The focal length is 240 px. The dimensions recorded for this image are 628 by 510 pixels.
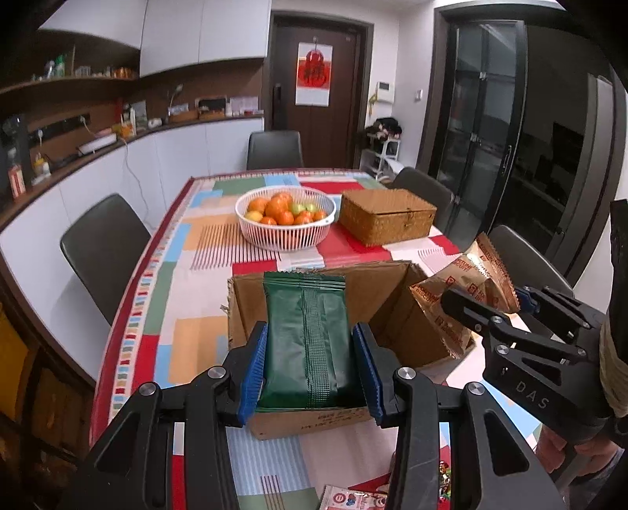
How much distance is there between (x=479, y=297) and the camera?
13.9cm

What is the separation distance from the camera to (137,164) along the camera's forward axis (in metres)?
1.160

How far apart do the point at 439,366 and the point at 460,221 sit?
5.774 ft

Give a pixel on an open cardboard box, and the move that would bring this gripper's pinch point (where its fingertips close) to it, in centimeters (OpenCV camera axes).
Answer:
(412, 330), offset (14.2, 5.3, 17.8)

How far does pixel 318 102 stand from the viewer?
1.947 m

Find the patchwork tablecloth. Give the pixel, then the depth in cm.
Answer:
[165,298], 40.6 cm

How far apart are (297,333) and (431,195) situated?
0.873 meters

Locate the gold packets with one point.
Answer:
(479, 280)

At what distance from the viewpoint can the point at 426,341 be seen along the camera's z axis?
0.278 metres

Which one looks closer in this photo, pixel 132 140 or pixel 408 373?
pixel 408 373

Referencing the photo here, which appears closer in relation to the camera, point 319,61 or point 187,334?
point 187,334

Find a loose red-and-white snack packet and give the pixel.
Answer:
(353, 500)

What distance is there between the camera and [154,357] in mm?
306

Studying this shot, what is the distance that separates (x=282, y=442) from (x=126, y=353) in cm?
28.8

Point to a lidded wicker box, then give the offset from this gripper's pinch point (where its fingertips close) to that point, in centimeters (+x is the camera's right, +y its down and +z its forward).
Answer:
[387,222], offset (18.5, -14.4, 43.1)

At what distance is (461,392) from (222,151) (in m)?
1.981

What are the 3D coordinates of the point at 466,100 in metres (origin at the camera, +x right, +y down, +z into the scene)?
(1.117, -1.201, 1.157)

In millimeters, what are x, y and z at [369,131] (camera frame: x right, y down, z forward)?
(550, -1279, 1979)

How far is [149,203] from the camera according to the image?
55.30 inches

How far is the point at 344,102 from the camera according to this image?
199.3 centimetres

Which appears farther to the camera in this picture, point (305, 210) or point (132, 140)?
point (132, 140)

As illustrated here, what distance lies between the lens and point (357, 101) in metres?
1.939
